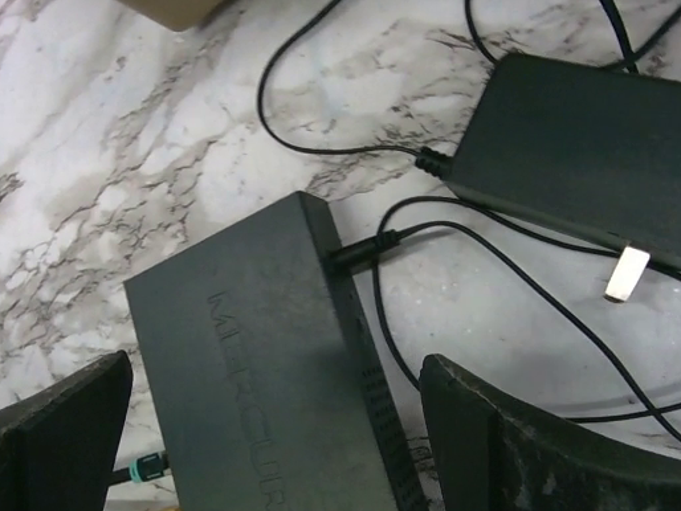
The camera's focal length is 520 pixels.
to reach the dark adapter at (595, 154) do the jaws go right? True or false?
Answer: true
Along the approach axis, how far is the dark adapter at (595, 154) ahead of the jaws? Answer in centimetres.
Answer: 4.2cm
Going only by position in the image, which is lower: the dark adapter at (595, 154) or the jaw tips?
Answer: the jaw tips
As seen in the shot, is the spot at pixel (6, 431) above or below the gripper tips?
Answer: below
